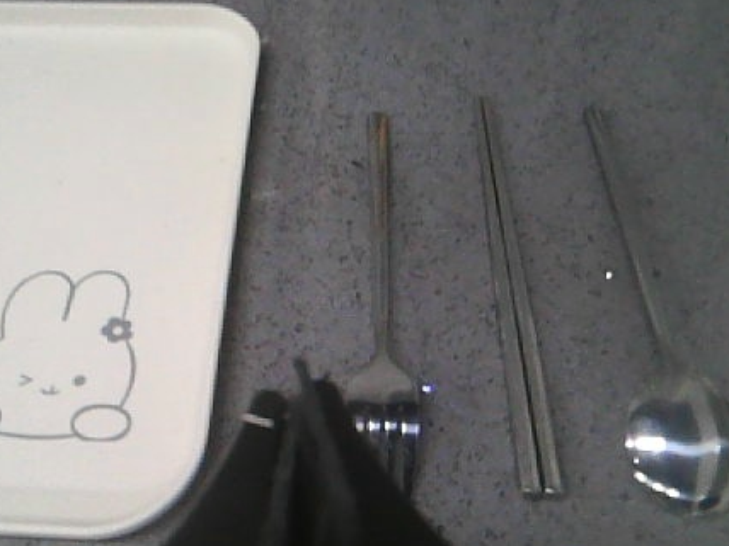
[request] Is the steel spoon to your left, gripper-wise? Answer in JSON.
[reply] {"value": false}
[request] Tell me whether the jaws would still fall short of the steel spoon once pushed 3 in along their axis. Answer in JSON.
[reply] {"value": true}
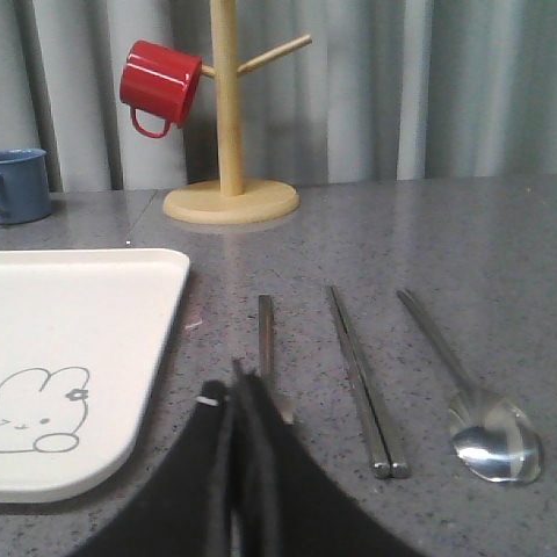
[request] Is the steel spoon located at (494, 438) to your left, gripper-wise? Answer in JSON.
[reply] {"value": false}
[request] Tell me whether the jaws would still fall short of the steel spoon located at (494, 438) once pushed 3 in along their axis. Answer in JSON.
[reply] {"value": true}
